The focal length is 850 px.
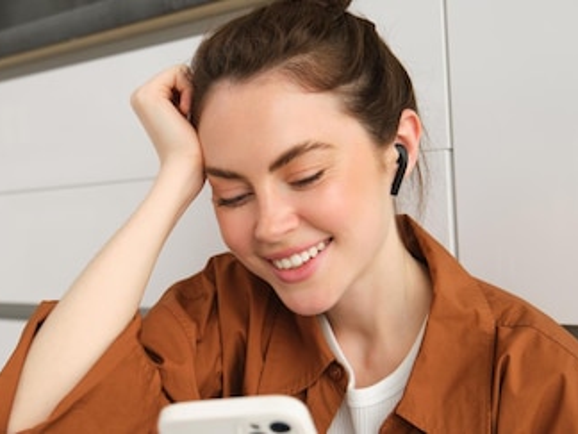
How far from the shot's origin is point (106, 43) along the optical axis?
106 centimetres

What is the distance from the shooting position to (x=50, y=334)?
0.74m

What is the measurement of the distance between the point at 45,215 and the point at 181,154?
0.39 metres

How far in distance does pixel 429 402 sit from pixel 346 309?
130 mm

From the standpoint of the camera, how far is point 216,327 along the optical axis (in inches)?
31.9

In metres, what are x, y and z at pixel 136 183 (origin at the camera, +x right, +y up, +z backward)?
(-0.19, 0.04, -1.02)

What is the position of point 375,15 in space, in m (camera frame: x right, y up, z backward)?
(0.09, 0.20, -0.86)

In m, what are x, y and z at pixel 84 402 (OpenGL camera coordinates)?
(-0.17, -0.16, -0.71)

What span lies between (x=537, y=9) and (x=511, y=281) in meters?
0.25

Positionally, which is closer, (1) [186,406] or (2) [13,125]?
(1) [186,406]

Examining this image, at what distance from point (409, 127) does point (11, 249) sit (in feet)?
2.09

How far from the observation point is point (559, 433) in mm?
641

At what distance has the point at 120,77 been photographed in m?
1.02

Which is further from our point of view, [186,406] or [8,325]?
[8,325]

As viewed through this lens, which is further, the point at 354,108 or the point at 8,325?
the point at 8,325

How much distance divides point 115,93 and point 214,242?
0.23m

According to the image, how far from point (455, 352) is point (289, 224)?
0.18 metres

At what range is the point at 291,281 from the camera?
70 centimetres

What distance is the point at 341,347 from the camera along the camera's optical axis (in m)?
0.81

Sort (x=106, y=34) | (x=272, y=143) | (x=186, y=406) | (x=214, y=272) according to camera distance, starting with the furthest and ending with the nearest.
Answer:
(x=106, y=34) > (x=214, y=272) > (x=272, y=143) > (x=186, y=406)

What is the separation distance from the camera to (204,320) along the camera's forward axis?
80 cm

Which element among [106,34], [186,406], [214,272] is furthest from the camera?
[106,34]

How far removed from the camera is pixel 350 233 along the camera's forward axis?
27.6 inches
